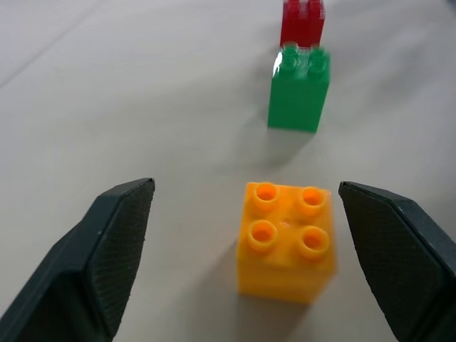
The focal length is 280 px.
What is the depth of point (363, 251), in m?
0.088
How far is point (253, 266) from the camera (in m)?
0.096
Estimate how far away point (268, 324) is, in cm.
11.0
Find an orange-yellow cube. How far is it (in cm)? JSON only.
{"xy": [286, 244], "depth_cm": 9.3}
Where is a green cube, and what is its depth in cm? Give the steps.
Position in the image: (300, 85)
Edges: (293, 128), (305, 49)
Size in pixels = √((305 − 293)² + (128 − 49)²) = 80 px
Actual size ≈ 4.9 cm
Distance from the camera = focal length × actual size ÷ size in pixels = 280 × 4.9 ÷ 80 = 17.1 cm
